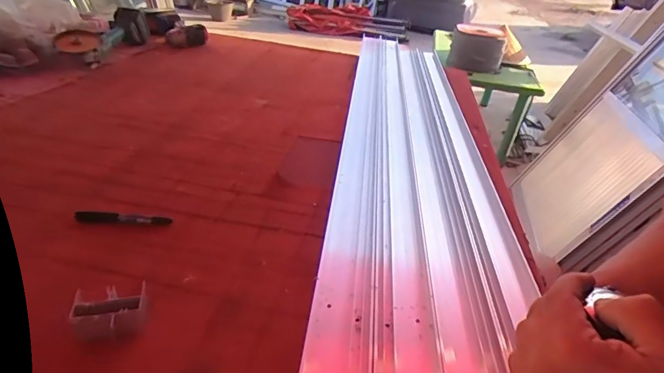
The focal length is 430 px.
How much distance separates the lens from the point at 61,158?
766 millimetres

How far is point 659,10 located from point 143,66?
8.019ft

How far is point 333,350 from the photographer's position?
0.462m

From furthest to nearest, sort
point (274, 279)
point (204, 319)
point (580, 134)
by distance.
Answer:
point (580, 134), point (274, 279), point (204, 319)

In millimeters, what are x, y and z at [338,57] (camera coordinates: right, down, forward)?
(21, -435, 1459)

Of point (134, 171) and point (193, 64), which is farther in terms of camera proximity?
point (193, 64)

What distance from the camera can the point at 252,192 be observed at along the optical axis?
72.9 centimetres

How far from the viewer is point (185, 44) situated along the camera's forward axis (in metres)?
1.421

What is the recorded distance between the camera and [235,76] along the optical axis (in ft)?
3.951

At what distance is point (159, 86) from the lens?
43.95 inches

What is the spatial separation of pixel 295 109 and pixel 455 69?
1646 mm

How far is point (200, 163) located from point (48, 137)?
1.006 ft

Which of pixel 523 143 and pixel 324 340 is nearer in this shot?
pixel 324 340

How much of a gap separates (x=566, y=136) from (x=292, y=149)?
1689mm

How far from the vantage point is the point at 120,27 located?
1.328 m

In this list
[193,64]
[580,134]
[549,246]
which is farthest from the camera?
[580,134]

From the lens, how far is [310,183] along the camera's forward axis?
75.8 centimetres

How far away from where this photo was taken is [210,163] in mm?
791

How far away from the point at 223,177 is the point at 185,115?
0.285 metres

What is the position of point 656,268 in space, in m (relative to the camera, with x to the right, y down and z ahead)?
(0.219, 0.055, 0.292)

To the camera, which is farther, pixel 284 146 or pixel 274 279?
pixel 284 146

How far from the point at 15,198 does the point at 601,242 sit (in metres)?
1.650

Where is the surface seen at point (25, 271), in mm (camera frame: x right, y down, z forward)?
(-373, 104, 527)
